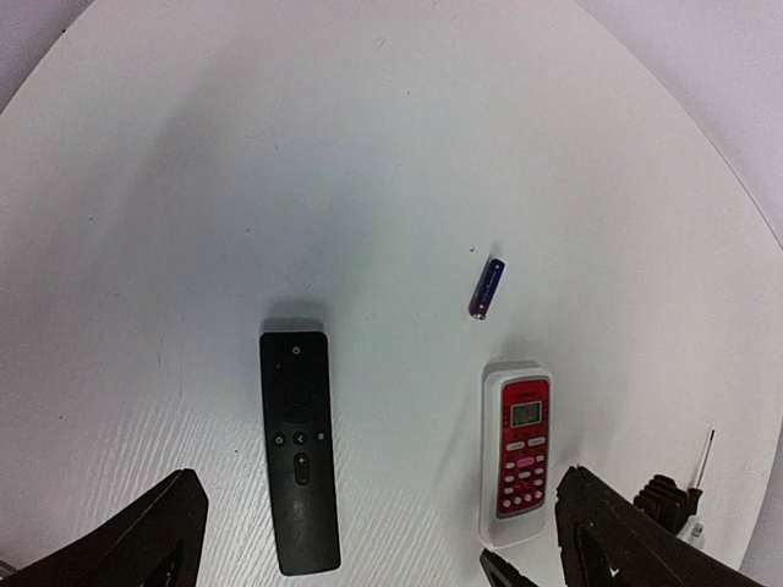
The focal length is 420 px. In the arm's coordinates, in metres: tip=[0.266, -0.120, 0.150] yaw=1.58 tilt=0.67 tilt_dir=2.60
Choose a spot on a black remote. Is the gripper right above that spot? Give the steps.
Black remote: pixel (300, 446)
Spot straight below the gripper: (285, 408)
Offset right in the picture: about 0.008 m
Offset up in the picture: about -0.022 m
Picture right, in the arm's axes = (cos(yaw), sin(yaw)) = (cos(1.58), sin(1.58)) = (-0.009, 1.000)
Picture up, in the arm's axes = (-sin(yaw), cos(yaw)) = (-1.000, -0.009)
Move = offset right * picture right + offset up * picture up = 0.008 * (-0.009, 1.000) + (-0.022) * (-1.000, -0.009) = (0.022, 0.008) m
Target = tip + move = (0.266, -0.120) + (0.022, 0.008) = (0.288, -0.112) m
Distance to move = sqrt(0.022^2 + 0.008^2) = 0.023 m
Lined up (within 0.02 m)? 0.023 >= 0.02, so no
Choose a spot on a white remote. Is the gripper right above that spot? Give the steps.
White remote: pixel (520, 454)
Spot straight below the gripper: (285, 408)
Offset right in the picture: about 0.157 m
Offset up in the picture: about -0.043 m
Picture right, in the arm's axes = (cos(yaw), sin(yaw)) = (cos(1.58), sin(1.58)) = (-0.009, 1.000)
Picture up, in the arm's axes = (-sin(yaw), cos(yaw)) = (-1.000, -0.009)
Move = offset right * picture right + offset up * picture up = 0.157 * (-0.009, 1.000) + (-0.043) * (-1.000, -0.009) = (0.042, 0.157) m
Target = tip + move = (0.266, -0.120) + (0.042, 0.157) = (0.308, 0.037) m
Distance to move = sqrt(0.042^2 + 0.157^2) = 0.163 m
Lined up (within 0.02 m)? 0.163 >= 0.02, so no
